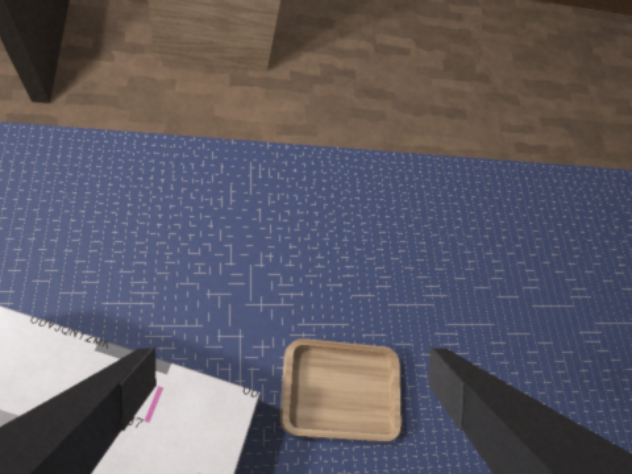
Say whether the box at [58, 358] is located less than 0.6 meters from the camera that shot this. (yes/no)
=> Yes
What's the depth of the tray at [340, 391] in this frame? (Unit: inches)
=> 14.4
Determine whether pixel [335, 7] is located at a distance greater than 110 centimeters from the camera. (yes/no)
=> Yes
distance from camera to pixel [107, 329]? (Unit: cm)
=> 34.5
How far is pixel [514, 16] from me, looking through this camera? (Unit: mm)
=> 2072
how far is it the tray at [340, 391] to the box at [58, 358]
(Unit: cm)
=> 20.1
